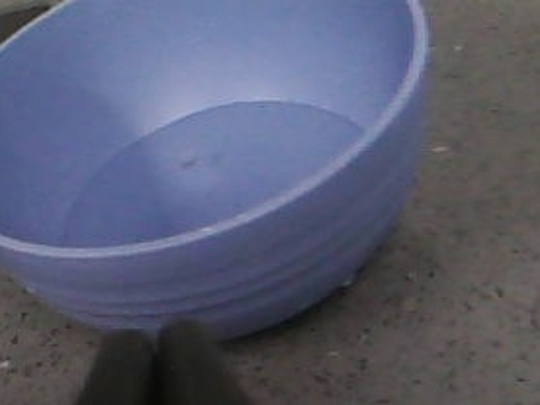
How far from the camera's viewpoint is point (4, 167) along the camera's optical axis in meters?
0.310

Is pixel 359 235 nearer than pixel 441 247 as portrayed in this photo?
Yes

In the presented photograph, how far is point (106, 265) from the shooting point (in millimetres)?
225

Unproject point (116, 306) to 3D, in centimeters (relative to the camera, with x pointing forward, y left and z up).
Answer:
(24.1, 3.9, -2.6)

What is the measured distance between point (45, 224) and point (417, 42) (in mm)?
140

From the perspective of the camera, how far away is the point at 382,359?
0.275 metres

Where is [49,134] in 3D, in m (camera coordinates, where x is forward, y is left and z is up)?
(0.333, 0.078, 0.024)

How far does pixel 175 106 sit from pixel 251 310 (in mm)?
128

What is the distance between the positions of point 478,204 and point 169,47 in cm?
12.2

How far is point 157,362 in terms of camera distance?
102 mm

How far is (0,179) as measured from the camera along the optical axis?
305 millimetres

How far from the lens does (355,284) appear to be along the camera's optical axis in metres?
0.298

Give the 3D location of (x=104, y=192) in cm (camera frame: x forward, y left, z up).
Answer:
(33.7, 5.9, 0.3)

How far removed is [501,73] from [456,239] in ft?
0.279

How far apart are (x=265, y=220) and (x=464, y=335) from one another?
83 millimetres

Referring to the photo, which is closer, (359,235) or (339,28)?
(359,235)

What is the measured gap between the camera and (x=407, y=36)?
272mm

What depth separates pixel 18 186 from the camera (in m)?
0.314

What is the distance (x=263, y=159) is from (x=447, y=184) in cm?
6.1

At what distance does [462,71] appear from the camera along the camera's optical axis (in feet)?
1.197
